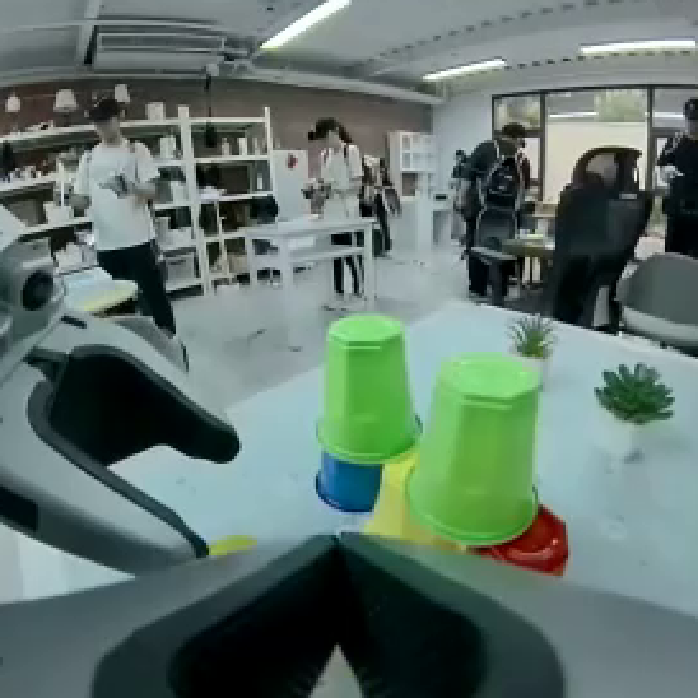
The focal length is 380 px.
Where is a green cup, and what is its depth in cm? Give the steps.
Position in the image: (370, 426)
Edges: (324, 388), (408, 388)
Span in the image = 408 - 324 = 84 px
True span ≈ 5.2 cm
Depth = focal length · true span / span in the image = 380 · 5.2 / 84 = 23.5 cm
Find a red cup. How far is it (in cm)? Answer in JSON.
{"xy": [538, 548], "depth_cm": 16.2}
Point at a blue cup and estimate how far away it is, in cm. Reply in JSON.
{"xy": [347, 485], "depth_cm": 28.4}
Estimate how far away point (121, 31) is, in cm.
258.3
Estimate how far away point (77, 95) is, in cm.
302.5
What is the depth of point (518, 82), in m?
4.53
